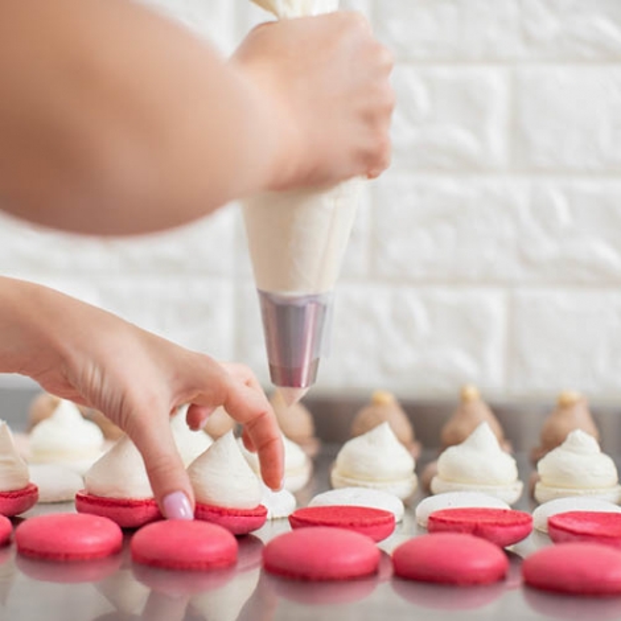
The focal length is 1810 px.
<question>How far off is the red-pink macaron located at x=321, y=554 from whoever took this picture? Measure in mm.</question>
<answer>Roughly 741 mm from the viewpoint.</answer>
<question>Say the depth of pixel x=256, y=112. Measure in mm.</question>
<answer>643 mm or so.</answer>
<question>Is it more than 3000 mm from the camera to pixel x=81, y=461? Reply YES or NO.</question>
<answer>NO.</answer>
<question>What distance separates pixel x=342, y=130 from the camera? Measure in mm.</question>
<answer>Pixel x=342, y=130 sits about 690 mm away.</answer>
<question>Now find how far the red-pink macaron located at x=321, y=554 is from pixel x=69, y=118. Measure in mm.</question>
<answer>Roughly 233 mm in a straight line.</answer>
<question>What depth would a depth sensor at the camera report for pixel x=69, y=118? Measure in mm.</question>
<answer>Pixel x=69, y=118 sits about 598 mm away.</answer>
